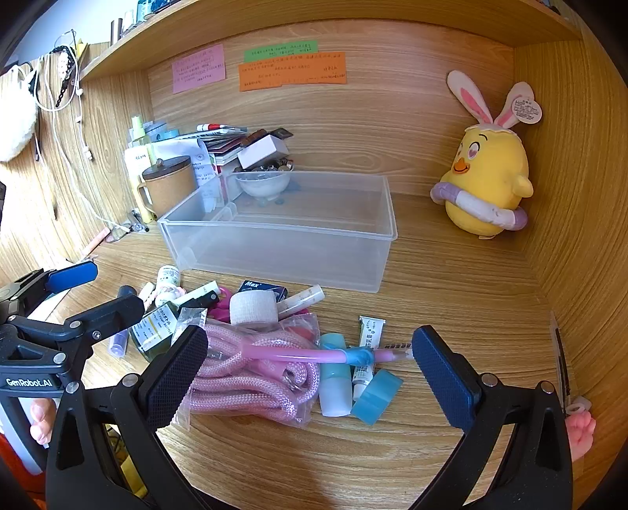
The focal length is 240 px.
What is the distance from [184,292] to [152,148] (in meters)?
0.300

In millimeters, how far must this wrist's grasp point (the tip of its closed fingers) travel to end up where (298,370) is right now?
47

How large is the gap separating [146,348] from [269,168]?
347 millimetres

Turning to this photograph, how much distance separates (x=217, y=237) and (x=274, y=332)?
129 mm

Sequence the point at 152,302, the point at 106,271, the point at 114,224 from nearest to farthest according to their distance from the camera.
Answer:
the point at 152,302 → the point at 106,271 → the point at 114,224

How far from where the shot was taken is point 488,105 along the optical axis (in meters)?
0.270

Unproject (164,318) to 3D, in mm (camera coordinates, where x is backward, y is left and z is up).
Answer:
(-179, 125, -50)

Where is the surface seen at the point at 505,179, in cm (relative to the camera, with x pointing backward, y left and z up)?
(-22.6, -25.5, 10.5)

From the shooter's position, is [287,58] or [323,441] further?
[287,58]

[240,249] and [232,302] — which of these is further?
[240,249]

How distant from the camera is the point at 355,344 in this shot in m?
0.200

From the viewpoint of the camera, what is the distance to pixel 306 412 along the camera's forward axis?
0.143 m

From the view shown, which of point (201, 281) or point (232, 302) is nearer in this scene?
point (232, 302)

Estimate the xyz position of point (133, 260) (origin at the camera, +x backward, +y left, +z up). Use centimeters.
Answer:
(-31.7, 28.2, 0.1)

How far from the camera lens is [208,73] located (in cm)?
36.2

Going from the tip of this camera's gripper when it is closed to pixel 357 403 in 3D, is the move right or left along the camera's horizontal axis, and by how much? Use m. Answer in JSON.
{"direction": "right", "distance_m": 0.029}

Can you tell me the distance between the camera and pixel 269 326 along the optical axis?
17.7 centimetres

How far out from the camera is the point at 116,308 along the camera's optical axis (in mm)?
102

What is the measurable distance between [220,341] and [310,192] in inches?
9.98

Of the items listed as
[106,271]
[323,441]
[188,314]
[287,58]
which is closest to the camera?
[323,441]

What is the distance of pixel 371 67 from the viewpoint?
1.007 ft

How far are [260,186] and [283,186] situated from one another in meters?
0.042

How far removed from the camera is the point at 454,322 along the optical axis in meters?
0.205

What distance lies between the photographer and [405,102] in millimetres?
333

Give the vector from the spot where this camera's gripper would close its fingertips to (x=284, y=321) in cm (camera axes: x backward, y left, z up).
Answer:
(-6.7, 2.1, -1.4)

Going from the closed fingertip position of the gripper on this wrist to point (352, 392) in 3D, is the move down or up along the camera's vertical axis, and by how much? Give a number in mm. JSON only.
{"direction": "down", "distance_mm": 60}

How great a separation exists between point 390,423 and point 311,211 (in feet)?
1.017
